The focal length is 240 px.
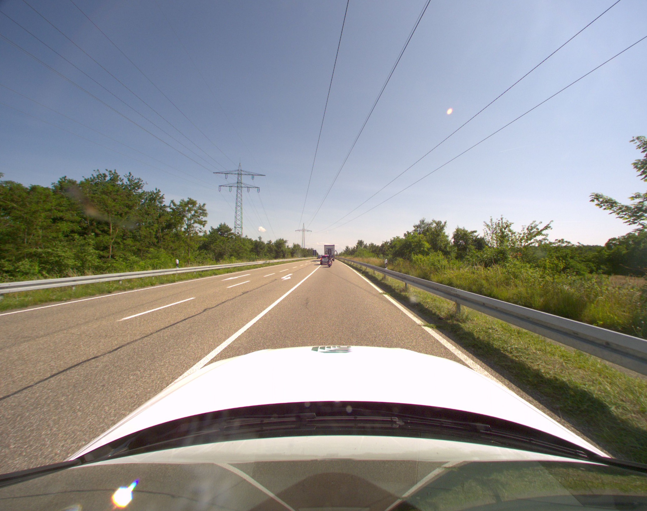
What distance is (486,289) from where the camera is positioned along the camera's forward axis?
986 cm

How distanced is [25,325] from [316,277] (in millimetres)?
12734

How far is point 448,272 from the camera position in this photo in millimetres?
13852

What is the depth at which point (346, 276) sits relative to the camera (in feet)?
55.5

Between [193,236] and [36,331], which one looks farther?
[193,236]

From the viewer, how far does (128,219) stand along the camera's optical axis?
23481 mm

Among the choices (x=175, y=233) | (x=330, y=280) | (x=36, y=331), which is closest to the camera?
(x=36, y=331)

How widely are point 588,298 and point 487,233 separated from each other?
61.0 ft

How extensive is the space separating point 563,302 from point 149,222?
33268 millimetres

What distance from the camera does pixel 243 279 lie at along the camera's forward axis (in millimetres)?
15411

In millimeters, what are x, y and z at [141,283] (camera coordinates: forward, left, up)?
(12061, 9292, -1431)

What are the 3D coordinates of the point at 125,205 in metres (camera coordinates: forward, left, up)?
(23.32, 19.47, 4.63)

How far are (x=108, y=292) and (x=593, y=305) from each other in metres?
16.2

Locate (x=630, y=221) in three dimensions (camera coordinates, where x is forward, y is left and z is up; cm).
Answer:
(777, -972, 103)

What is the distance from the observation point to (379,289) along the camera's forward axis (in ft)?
34.6

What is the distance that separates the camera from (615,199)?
794cm

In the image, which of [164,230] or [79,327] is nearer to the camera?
[79,327]

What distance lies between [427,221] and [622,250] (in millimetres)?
35137

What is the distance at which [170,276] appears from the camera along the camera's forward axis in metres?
13.9

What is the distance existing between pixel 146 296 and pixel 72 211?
653 inches

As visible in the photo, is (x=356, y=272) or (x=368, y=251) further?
(x=368, y=251)

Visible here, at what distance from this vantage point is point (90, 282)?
32.7 feet

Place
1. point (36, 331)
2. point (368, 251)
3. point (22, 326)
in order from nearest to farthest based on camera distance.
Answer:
point (36, 331) < point (22, 326) < point (368, 251)
